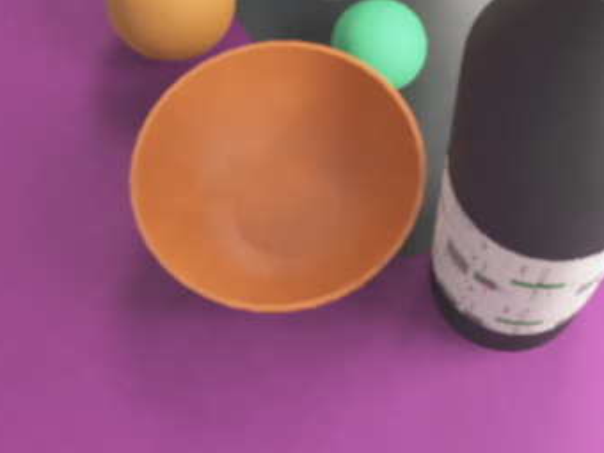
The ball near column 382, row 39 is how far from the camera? 54.3 cm.
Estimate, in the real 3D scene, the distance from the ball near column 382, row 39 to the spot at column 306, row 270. 13.8 cm.
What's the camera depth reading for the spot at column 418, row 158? 51.2 cm.
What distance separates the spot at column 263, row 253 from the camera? 55.6 cm.
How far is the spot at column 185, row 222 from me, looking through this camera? 54.9 cm.
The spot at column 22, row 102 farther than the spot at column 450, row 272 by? 13.8 cm.
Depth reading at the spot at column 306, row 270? 54.8 cm.
